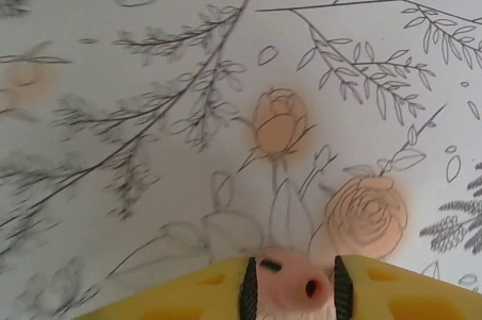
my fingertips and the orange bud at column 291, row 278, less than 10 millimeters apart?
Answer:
nope
